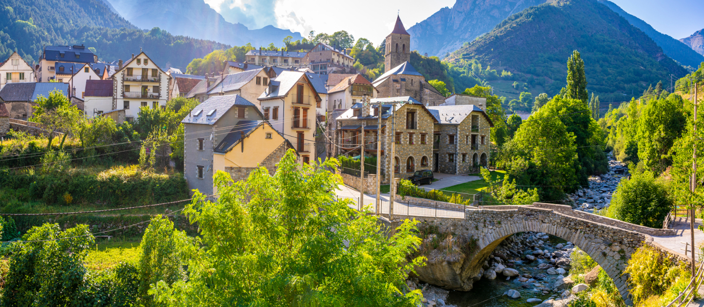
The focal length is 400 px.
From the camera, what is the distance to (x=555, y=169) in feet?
124

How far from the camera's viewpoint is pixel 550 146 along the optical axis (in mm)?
38188

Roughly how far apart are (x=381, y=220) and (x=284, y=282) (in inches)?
655

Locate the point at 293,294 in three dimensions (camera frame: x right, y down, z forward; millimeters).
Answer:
(-1287, 3134, 8883)

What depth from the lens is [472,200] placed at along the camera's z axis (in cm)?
2786

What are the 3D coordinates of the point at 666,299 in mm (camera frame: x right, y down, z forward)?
(10487, 4865, 13352)

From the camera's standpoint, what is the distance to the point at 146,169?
35062mm

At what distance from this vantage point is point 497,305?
2158 centimetres

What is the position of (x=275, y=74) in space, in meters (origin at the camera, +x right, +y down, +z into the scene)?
(-9.87, -10.13, 51.38)

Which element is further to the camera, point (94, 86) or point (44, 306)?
point (94, 86)

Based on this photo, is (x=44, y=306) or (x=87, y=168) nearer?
(x=44, y=306)

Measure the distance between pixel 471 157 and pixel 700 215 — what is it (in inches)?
1309

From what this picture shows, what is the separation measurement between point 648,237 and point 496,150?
32.9 m

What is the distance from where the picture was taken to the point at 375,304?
9352 millimetres

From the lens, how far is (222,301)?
923 cm

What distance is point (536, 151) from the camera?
38.4 m

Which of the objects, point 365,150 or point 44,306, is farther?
point 365,150

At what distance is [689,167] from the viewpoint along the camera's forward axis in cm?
1302

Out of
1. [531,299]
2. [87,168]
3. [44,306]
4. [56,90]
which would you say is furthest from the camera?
[56,90]

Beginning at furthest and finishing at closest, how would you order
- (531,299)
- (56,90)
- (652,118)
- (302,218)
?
(56,90) → (652,118) → (531,299) → (302,218)

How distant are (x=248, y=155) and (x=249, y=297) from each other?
2230cm

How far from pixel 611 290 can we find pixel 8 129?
51327mm

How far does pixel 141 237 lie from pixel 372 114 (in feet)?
74.1
